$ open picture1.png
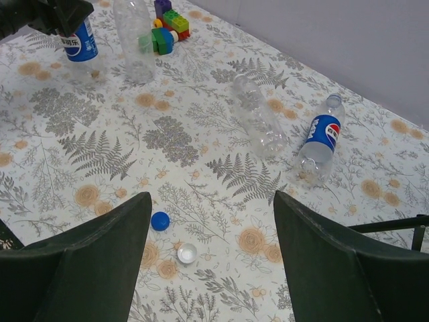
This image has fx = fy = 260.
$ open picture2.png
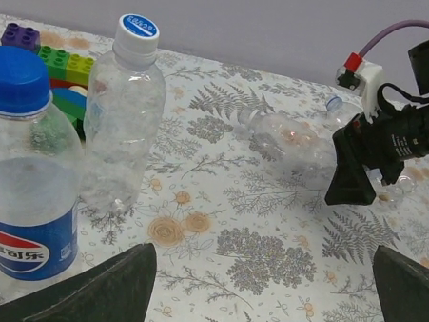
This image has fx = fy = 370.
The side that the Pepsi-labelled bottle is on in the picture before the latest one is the right.
